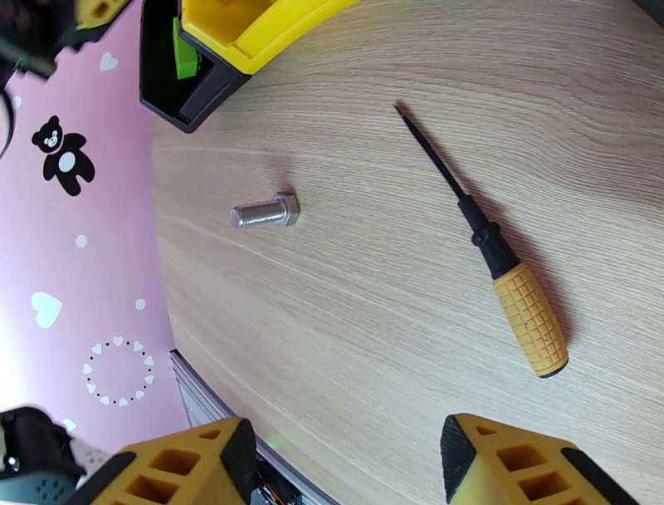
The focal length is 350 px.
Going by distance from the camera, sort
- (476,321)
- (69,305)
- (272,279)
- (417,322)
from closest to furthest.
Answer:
(476,321) → (417,322) → (272,279) → (69,305)

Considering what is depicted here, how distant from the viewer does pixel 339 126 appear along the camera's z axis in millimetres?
214

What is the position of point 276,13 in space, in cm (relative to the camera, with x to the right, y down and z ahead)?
(-3.9, -14.6, 16.3)

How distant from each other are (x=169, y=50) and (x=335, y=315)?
1.022 feet

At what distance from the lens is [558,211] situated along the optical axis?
137 mm

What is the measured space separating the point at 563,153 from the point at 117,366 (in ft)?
2.457

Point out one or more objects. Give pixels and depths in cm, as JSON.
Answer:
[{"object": "silver bolt", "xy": [266, 213], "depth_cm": 24.0}, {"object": "screwdriver", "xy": [498, 266], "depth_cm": 14.9}]

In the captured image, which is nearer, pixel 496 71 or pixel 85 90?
pixel 496 71

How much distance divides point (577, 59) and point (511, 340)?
14.8 centimetres

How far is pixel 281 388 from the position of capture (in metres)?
0.342

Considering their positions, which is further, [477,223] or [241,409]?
[241,409]

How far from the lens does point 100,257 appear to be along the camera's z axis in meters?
0.497

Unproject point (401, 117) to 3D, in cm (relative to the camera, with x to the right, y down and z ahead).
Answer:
(3.2, -8.0, 18.2)

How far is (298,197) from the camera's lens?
255mm

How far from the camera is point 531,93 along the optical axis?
0.426 ft

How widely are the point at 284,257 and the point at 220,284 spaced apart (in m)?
0.138

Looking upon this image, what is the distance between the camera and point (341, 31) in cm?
19.1

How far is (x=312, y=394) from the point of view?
30.5cm
